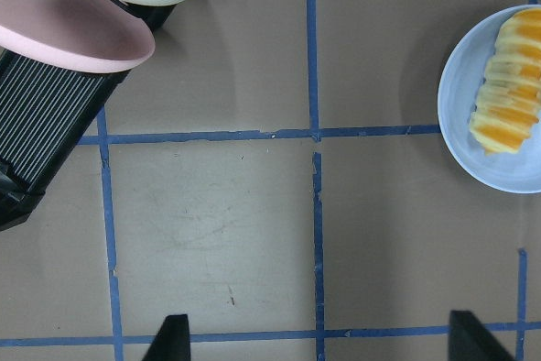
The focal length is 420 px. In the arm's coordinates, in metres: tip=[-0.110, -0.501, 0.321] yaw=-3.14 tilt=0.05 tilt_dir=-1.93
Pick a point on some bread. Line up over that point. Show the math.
Bread: at (523, 65)
Where the gripper would land: (290, 200)
Offset right in the image ≈ 0.236 m
Offset up in the image ≈ 0.141 m
Image right, in the arm's axes = (cos(yaw), sin(yaw)) = (cos(-3.14), sin(-3.14)) = (-1.000, -0.002)
Image up, in the arm's axes = (-sin(yaw), cos(yaw)) = (0.002, -1.000)
Move = offset right × image right + offset up × image up = 0.236 × (-1.000, -0.002) + 0.141 × (0.002, -1.000) = (-0.236, -0.141) m
Goal = tip + move = (-0.110, -0.501) + (-0.236, -0.141) = (-0.346, -0.642) m
Length of the move = √((-0.236)² + (-0.141)²) = 0.275 m
Lined up to begin with (within 0.02 m)? 0.275 ≥ 0.02, so no
